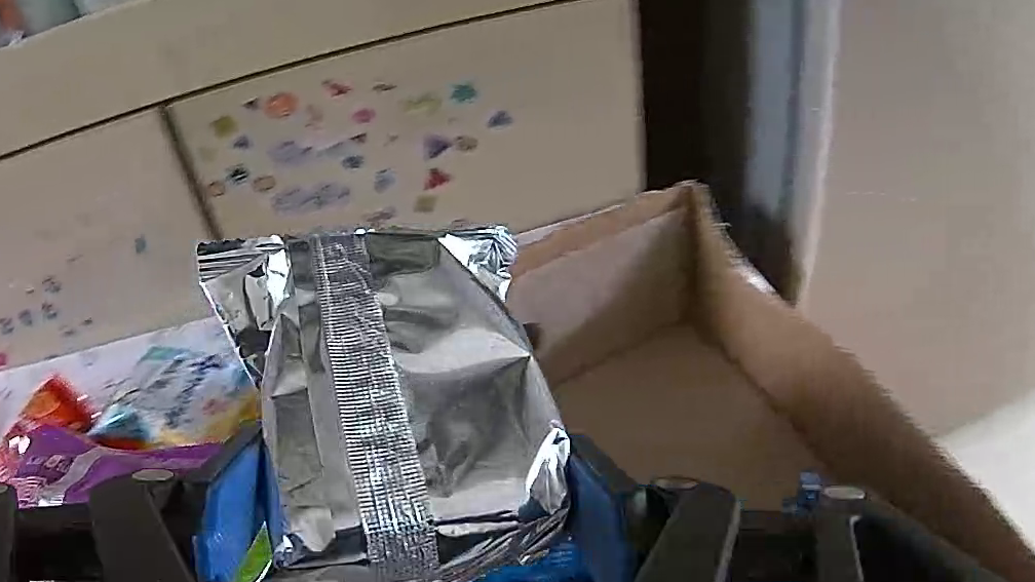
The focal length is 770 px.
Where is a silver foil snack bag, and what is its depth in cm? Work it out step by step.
Position in the image: (416, 442)
Edges: (263, 429), (549, 393)
Span in the image = √((549 − 263)² + (429 − 393)²) = 288 px
True span ≈ 5.2 cm
Distance from the camera = focal length × true span ÷ span in the image = 770 × 5.2 ÷ 288 = 13.9 cm
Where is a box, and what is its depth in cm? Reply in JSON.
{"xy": [667, 350], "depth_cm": 35.2}
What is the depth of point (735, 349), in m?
0.33
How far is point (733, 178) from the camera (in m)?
0.50
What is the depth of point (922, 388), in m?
0.50
